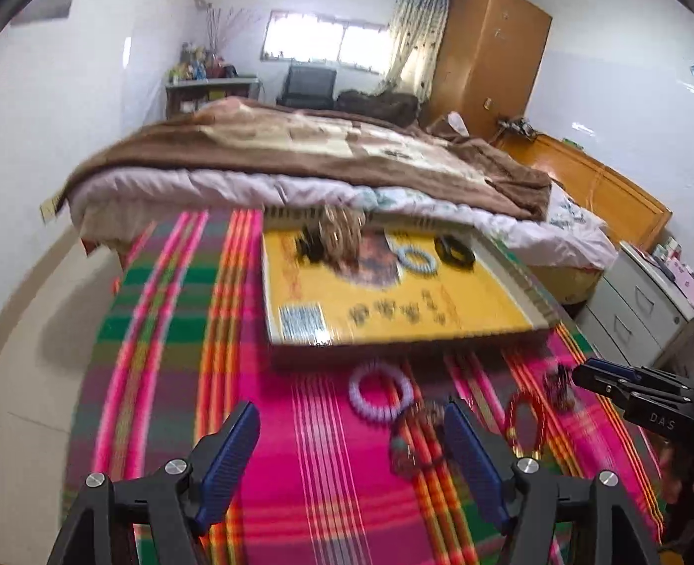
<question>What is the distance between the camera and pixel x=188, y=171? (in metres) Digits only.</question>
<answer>0.61</answer>
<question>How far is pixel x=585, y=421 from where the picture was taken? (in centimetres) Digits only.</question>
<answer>22</answer>
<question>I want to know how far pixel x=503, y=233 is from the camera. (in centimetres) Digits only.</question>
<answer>79</answer>
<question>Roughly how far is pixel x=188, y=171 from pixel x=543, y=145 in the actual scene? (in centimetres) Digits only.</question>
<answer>204</answer>
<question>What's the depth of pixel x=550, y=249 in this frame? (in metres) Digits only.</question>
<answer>0.84</answer>
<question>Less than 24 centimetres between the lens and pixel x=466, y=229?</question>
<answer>no</answer>
